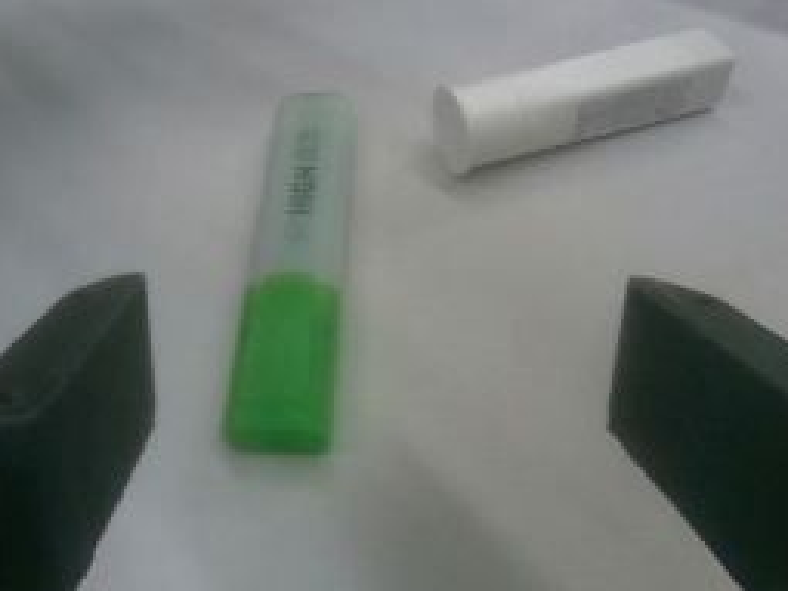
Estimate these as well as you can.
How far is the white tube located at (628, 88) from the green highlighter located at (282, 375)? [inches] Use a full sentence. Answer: The real-world distance between the white tube located at (628, 88) and the green highlighter located at (282, 375) is approximately 5.2 inches.
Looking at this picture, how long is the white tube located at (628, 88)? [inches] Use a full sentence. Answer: From one end to the other, the white tube located at (628, 88) is roughly 3.6 inches.
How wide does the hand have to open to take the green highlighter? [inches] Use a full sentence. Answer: In reality, the green highlighter is 0.9 inches wide.
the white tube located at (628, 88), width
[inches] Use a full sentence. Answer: For the white tube located at (628, 88), the width is 0.9 inches.
